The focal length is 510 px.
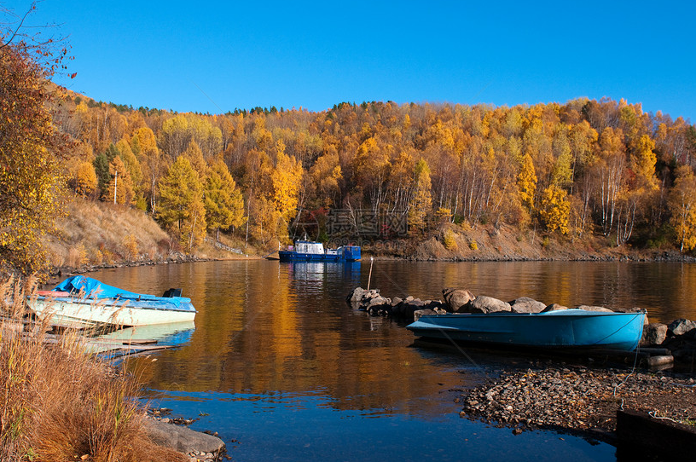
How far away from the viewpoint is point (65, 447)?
5785 mm

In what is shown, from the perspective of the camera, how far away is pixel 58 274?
39.8m

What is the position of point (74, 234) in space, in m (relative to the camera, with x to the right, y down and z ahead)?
(-28.27, 0.40, 52.86)

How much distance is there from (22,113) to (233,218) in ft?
223

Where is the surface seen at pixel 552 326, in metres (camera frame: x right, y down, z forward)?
(6.43, 3.02, 16.27)

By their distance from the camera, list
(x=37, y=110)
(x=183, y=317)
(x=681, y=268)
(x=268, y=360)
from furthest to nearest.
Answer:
(x=681, y=268) > (x=183, y=317) > (x=268, y=360) > (x=37, y=110)

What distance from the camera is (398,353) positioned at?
1690 cm

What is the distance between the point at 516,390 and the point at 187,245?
64556 millimetres

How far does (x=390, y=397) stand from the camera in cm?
1182

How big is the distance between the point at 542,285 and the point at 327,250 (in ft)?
145

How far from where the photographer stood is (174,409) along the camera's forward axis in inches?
416

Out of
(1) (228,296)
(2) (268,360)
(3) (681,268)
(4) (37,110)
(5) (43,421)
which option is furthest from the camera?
(3) (681,268)

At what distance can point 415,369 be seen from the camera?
14597 mm

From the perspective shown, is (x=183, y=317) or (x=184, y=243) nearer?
(x=183, y=317)

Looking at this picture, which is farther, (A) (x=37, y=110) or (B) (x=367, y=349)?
(B) (x=367, y=349)

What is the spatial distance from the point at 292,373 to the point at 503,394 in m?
5.45

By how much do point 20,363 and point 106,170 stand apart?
257 ft

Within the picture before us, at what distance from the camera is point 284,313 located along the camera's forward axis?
25.0m

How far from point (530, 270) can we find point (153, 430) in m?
55.0

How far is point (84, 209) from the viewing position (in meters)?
58.6

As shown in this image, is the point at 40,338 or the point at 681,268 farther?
the point at 681,268

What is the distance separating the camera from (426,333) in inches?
750

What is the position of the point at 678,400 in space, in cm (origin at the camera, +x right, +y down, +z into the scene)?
(675, 346, 1059)
